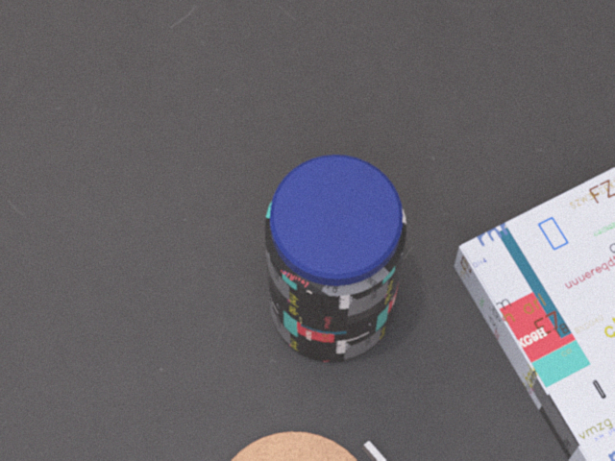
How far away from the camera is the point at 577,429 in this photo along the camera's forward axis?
0.869 meters

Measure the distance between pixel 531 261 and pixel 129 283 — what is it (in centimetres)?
23.1

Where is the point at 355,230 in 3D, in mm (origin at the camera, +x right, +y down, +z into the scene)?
(23, 0, 789)

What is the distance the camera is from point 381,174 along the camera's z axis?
79.9cm

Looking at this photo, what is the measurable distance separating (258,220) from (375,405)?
0.130 metres

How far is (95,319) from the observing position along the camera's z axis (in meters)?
0.926

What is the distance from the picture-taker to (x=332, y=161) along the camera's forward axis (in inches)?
31.56

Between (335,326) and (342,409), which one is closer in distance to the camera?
(335,326)

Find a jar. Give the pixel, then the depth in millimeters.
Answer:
(333, 256), 784 millimeters

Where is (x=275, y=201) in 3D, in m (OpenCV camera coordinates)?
(-0.016, -0.014, 0.794)

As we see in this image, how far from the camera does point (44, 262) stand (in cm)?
93.8

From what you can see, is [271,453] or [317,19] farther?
[317,19]

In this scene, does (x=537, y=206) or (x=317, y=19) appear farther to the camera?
(x=317, y=19)

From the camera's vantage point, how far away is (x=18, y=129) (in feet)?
3.176

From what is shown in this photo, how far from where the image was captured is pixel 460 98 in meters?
0.976

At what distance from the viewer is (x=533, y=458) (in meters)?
0.899

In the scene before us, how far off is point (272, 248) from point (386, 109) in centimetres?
19.8

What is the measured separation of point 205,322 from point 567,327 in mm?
205
